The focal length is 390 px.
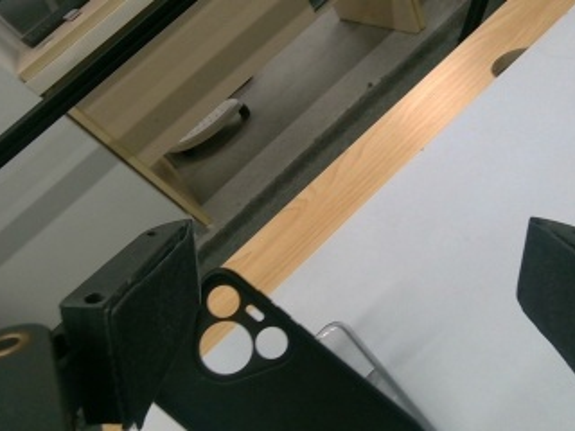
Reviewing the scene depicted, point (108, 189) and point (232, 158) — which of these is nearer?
point (108, 189)

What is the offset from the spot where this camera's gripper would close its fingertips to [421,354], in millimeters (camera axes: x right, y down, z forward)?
(71, 85, 140)

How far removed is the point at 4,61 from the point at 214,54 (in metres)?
0.543

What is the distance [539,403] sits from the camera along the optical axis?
20.4 centimetres

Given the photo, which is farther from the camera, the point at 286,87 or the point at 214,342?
the point at 286,87

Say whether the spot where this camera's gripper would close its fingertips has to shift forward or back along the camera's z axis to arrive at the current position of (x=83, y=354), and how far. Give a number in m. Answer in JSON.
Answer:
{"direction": "back", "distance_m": 0.047}

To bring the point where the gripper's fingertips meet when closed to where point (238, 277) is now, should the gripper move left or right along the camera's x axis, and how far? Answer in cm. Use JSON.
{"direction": "left", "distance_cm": 4.4}

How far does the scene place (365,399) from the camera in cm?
20.8

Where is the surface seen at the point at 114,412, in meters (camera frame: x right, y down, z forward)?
(-0.029, 0.033, 0.067)

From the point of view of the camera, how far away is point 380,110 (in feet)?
4.630

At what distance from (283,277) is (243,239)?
104.3 centimetres

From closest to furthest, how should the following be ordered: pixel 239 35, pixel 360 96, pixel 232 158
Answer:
pixel 239 35 < pixel 360 96 < pixel 232 158

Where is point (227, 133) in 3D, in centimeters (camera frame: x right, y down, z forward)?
(-27.9, -38.6, 186.2)

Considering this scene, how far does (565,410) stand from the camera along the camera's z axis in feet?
0.645

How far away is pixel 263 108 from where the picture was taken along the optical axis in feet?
5.962

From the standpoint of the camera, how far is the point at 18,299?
1.297 metres

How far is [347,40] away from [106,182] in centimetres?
121.8

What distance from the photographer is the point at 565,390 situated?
201 millimetres

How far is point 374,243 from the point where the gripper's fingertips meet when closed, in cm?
21.6

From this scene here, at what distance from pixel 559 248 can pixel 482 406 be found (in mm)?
185

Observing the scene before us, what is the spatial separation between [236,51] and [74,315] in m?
1.332

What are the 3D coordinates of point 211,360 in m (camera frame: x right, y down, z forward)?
(-0.066, 0.125, 0.344)

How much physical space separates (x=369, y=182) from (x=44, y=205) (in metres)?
1.135

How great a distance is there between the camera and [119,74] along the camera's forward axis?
3.763ft

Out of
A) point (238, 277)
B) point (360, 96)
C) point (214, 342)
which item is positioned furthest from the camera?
point (360, 96)

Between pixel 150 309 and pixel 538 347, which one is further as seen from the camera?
pixel 538 347

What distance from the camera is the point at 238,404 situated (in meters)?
0.210
